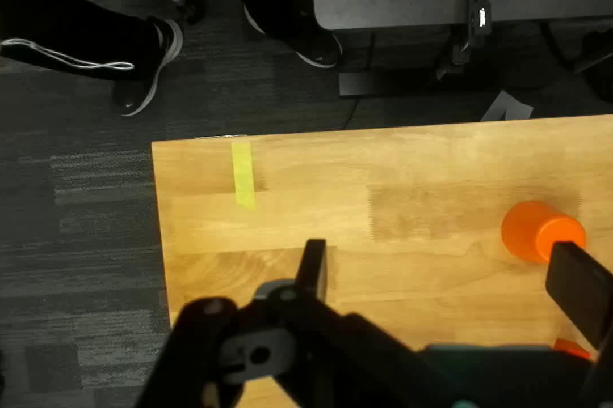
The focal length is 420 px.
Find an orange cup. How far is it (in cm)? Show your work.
Position in the image: (537, 225)
Opposite edges: (529, 261), (556, 210)
Size in pixels = √((556 − 529)² + (261 − 210)²) = 58 px
Physical size ≈ 6.8 cm
Distance from the camera = focal length × physical size / size in pixels = 420 × 6.8 / 58 = 49.2 cm
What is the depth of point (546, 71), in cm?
125.8
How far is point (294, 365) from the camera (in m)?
0.117
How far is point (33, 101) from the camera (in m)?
1.328
